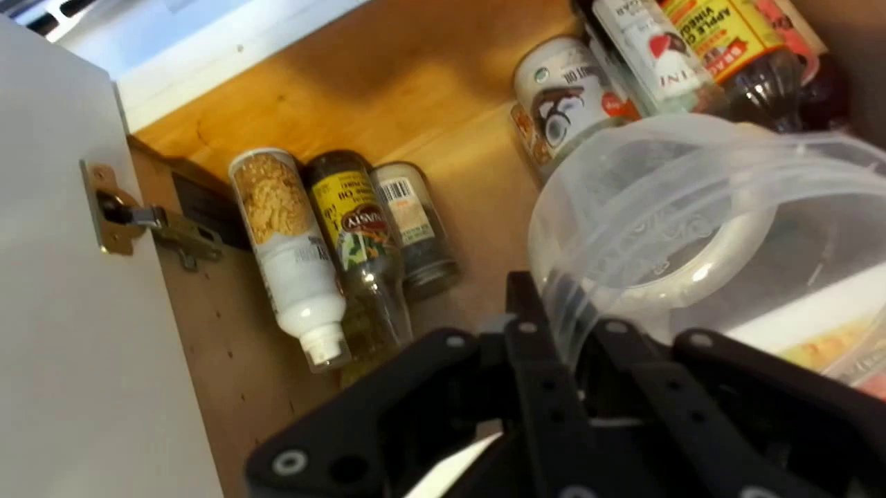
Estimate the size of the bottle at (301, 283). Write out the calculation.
Real span ≈ 19.5 cm
Endpoints: (257, 149), (330, 368)
Apparent span = sqrt((330 - 257)^2 + (368 - 149)^2) = 231 px
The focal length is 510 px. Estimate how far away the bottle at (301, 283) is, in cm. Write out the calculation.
Depth = focal length * real span / apparent span = 510 * 19.5 / 231 = 43.1 cm
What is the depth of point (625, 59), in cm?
38.0
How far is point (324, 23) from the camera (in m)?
0.34
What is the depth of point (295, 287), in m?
0.40
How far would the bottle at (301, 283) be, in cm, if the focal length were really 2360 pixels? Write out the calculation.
Depth = focal length * real span / apparent span = 2360 * 19.5 / 231 = 199.2 cm
